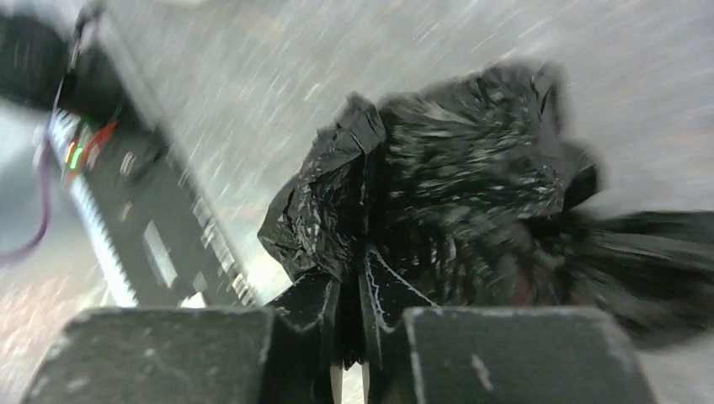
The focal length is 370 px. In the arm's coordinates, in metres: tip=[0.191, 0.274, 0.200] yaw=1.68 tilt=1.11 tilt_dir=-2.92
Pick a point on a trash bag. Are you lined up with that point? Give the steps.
Trash bag: pixel (472, 185)
Where the gripper would land if it went straight down: (351, 244)
Error right in the image ≈ 0.053 m
Error up in the image ≈ 0.029 m
Image right, in the arm's axes = (cos(yaw), sin(yaw)) = (cos(1.68), sin(1.68)) = (-0.109, 0.994)
Image up, in the arm's axes = (-sin(yaw), cos(yaw)) = (-0.994, -0.109)
Move = error right × image right + error up × image up = 0.053 × (-0.109, 0.994) + 0.029 × (-0.994, -0.109) = (-0.035, 0.050) m
Goal = tip + move = (0.191, 0.274) + (-0.035, 0.050) = (0.156, 0.324) m
Length of the move = √((-0.035)² + 0.050²) = 0.061 m
Lined up (within 0.02 m)? 0.061 ≥ 0.02, so no
